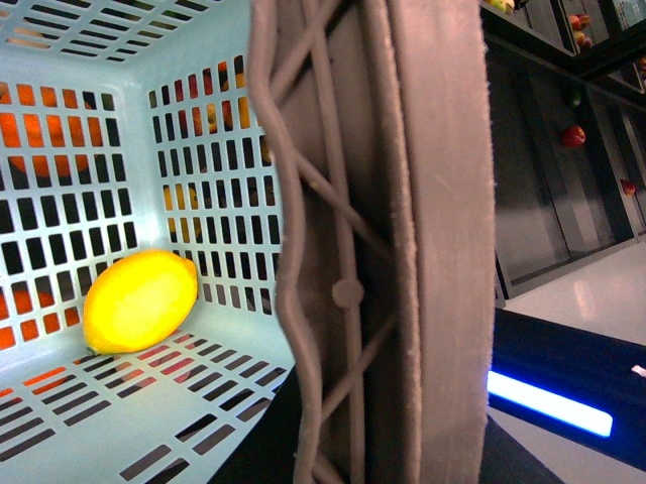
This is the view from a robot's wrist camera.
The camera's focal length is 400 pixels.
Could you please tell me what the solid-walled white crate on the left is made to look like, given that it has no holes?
It actually has many slots.

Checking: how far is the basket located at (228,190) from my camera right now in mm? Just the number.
282

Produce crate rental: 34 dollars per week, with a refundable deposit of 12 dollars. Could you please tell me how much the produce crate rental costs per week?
The produce crate rental costs 34 dollars per week.

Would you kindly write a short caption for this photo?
A brown ribbed gripper finger reaches over a pale slotted crate with a yellow fruit-like object inside.

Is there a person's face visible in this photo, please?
No, there is no face visible in the photo.

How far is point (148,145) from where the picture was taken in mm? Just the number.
314

